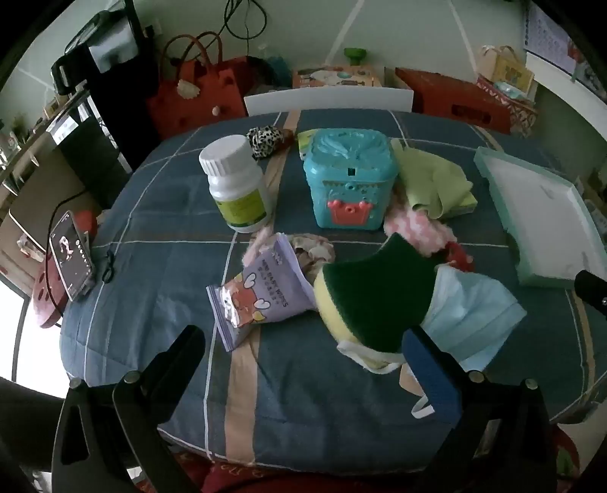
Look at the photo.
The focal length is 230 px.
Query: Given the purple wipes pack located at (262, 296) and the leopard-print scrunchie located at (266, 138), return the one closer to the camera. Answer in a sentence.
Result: Looking at the purple wipes pack located at (262, 296) and the leopard-print scrunchie located at (266, 138), the camera sits closer to the purple wipes pack.
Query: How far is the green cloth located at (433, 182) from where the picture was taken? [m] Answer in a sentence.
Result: The depth of the green cloth located at (433, 182) is 0.211 meters.
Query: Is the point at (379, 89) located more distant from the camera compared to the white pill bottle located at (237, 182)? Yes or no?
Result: Yes
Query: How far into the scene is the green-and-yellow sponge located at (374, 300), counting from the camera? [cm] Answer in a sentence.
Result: From where the picture was taken, the green-and-yellow sponge located at (374, 300) is about 14.2 centimeters away.
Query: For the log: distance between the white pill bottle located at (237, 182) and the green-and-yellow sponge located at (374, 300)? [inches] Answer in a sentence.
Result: The real-world distance between the white pill bottle located at (237, 182) and the green-and-yellow sponge located at (374, 300) is approximately 6.2 inches.
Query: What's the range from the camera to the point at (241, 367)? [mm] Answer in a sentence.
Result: The distance from the camera to the point at (241, 367) is 179 millimeters.
